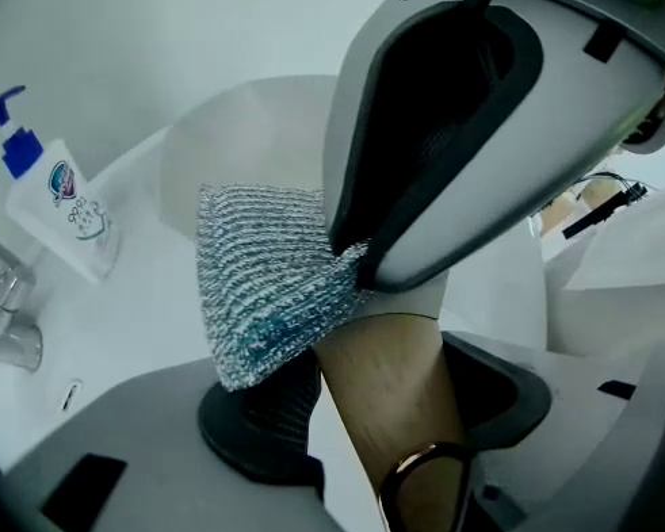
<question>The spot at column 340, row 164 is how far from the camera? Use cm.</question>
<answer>Maybe 7.9 cm.</answer>
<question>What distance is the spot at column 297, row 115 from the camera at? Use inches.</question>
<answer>It's roughly 9.5 in from the lens.</answer>
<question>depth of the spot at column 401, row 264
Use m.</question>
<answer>It's about 0.069 m away.</answer>
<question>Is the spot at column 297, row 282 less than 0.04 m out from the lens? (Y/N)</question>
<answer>N</answer>
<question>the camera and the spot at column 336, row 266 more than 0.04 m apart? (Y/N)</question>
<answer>Y</answer>
